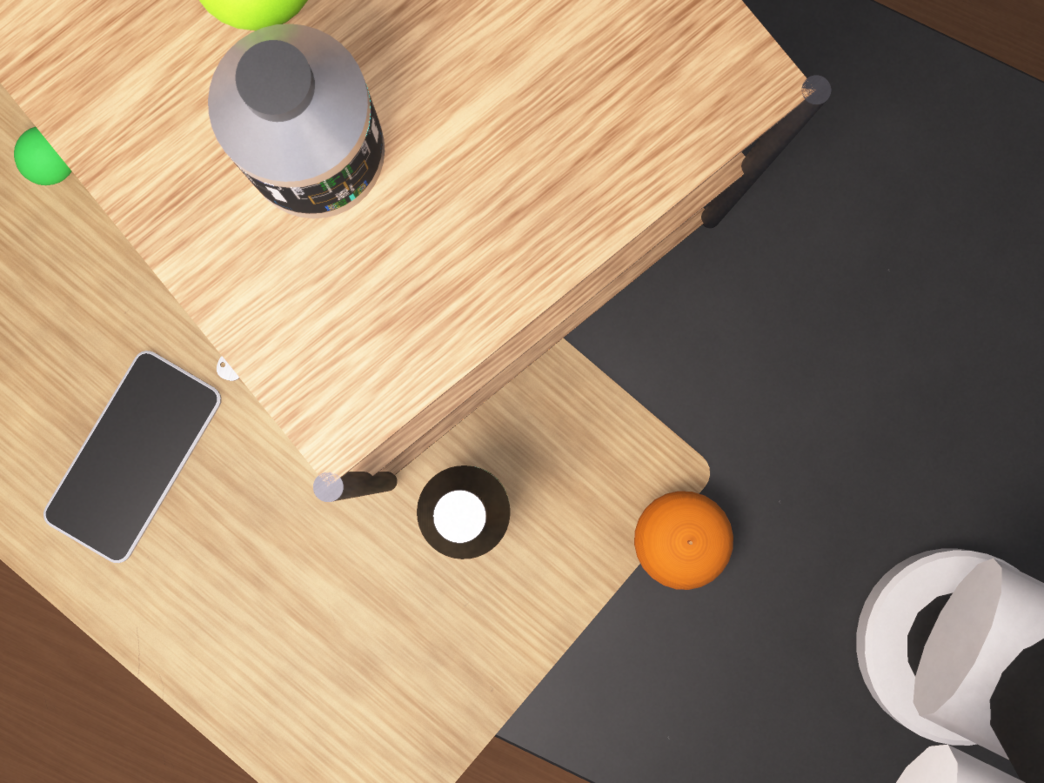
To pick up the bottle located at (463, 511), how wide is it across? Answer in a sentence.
I'd say 58mm.
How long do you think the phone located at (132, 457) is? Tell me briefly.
Probably 145mm.
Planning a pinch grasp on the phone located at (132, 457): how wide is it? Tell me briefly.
Best guess: 71mm.
